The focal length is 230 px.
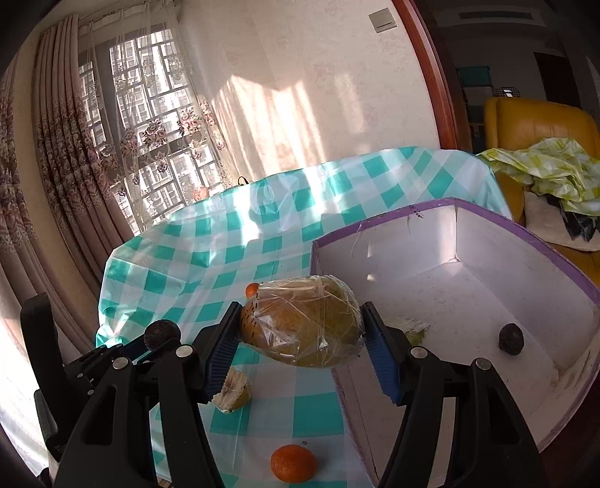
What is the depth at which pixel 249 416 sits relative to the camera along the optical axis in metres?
0.22

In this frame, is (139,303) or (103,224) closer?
(139,303)

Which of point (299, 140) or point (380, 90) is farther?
point (299, 140)

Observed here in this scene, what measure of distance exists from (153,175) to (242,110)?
2.188 feet

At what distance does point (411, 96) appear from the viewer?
23.11 inches

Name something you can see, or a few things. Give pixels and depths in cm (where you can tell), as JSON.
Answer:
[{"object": "yellow armchair", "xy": [539, 119]}, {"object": "small dark fruit", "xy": [510, 338]}, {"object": "open purple box", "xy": [374, 229], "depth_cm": 32.2}]

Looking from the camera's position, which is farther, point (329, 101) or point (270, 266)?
point (329, 101)

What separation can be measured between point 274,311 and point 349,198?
547 mm

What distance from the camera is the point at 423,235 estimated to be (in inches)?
12.96

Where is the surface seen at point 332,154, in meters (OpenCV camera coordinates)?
(0.145, -0.452, 1.030)

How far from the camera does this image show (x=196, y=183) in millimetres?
1428

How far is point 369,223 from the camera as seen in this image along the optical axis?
0.32 m

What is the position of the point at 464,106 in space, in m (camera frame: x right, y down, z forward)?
(0.636, -0.558, 0.601)

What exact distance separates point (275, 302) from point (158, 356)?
6.11 inches

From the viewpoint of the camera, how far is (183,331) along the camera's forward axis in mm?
406

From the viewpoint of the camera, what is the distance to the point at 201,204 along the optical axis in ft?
2.26

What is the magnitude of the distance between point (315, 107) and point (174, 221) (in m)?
0.79

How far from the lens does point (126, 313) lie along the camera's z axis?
1.486ft
